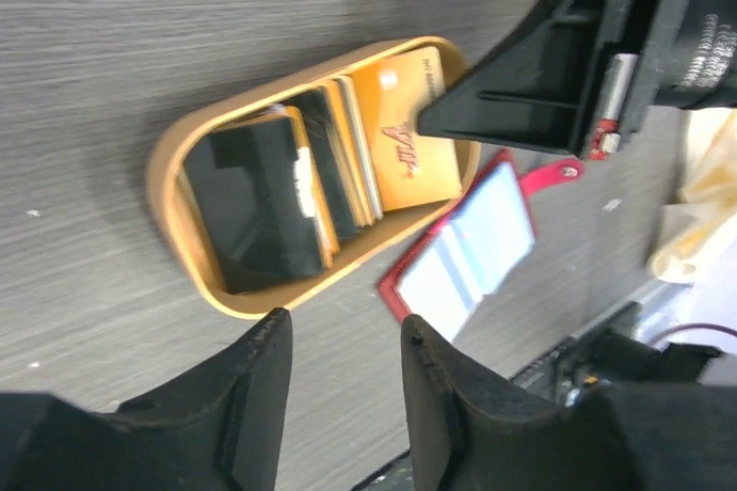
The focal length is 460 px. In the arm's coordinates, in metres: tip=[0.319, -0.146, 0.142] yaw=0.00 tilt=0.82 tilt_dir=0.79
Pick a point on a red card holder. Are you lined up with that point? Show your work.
Red card holder: at (563, 171)
Going straight down, the gripper lands at: (220, 240)
Gap right in the picture ~ 0.305 m
Gap up in the picture ~ 0.008 m
Picture right, in the arm's axes = (cos(yaw), sin(yaw)) = (cos(0.00), sin(0.00)) = (1.000, 0.000)
Picture up, in the arm's axes = (-sin(yaw), cos(yaw)) = (0.000, 1.000)
Move = gap right * picture right + gap up * picture up = 0.305 * (1.000, 0.000) + 0.008 * (0.000, 1.000) = (0.305, 0.008) m
Target = tip + move = (0.319, -0.146) + (0.305, 0.008) = (0.624, -0.138) m
Distance to move = sqrt(0.305**2 + 0.008**2) = 0.305 m
Lined up (within 0.02 m)? 0.305 >= 0.02, so no
